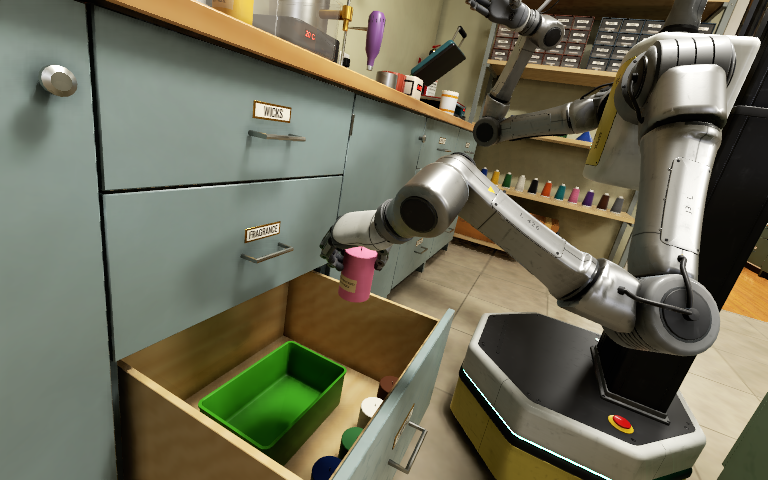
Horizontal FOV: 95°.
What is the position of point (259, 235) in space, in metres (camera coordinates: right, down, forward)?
(-0.240, -0.009, 0.676)

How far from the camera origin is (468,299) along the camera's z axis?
181.3cm

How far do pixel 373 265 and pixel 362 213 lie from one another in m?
0.123

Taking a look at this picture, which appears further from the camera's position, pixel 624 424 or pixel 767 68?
pixel 624 424

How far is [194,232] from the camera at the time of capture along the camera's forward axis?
21.41 inches

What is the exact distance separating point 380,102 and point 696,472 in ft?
4.495

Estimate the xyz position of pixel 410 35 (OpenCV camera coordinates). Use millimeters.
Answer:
(180, -1390, 2381)

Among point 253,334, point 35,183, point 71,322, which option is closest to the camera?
point 35,183

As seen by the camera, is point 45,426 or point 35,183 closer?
point 35,183

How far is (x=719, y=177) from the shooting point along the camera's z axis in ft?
2.153

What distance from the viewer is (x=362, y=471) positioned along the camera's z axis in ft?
1.463

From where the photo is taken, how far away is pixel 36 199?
36.1 cm

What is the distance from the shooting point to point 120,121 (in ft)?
1.341

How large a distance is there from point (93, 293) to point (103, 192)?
0.127 meters

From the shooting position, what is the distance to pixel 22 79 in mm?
326

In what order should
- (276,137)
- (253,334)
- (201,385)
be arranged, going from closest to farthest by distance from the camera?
(276,137), (201,385), (253,334)

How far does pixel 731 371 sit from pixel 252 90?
7.332 feet

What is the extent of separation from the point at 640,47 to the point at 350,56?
1469 millimetres

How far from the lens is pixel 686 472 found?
2.525 feet

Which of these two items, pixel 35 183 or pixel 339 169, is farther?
pixel 339 169

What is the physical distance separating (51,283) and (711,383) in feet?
6.955

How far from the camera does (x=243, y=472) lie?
44.5 cm

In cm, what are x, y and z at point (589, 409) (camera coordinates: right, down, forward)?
(45.3, 37.3, 77.2)
